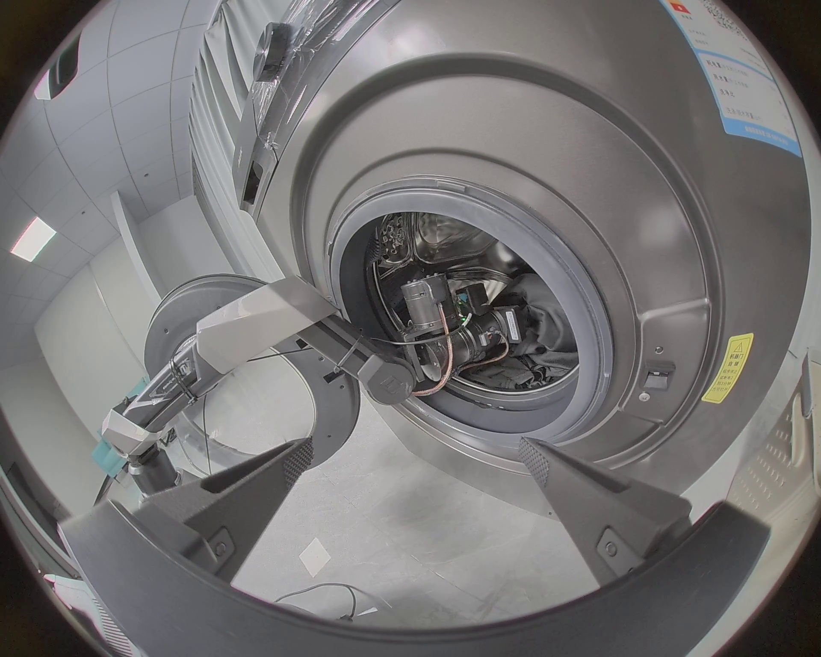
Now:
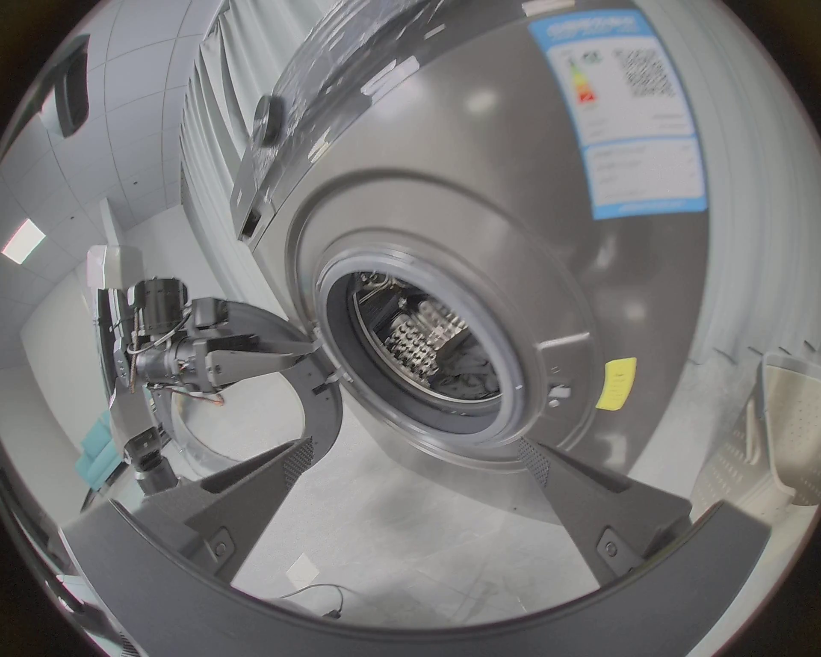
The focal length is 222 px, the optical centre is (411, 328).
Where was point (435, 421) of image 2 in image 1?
[466, 415]
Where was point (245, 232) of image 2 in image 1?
[248, 198]
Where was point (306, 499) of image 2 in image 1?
[319, 491]
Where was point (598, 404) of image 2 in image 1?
[703, 395]
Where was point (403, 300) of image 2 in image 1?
[427, 278]
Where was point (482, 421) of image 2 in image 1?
[530, 417]
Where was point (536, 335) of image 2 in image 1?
[642, 300]
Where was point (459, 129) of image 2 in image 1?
[538, 9]
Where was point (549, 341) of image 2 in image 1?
[657, 310]
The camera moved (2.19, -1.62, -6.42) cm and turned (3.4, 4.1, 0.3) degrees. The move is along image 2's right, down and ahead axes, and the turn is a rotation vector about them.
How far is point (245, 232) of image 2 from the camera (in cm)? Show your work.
In image 1: (248, 198)
Lens distortion: too large to triangulate
Estimated depth ≈ 32.9 cm
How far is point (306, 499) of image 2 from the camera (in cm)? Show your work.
In image 1: (319, 491)
Lens distortion: too large to triangulate
Estimated depth ≈ 63.6 cm
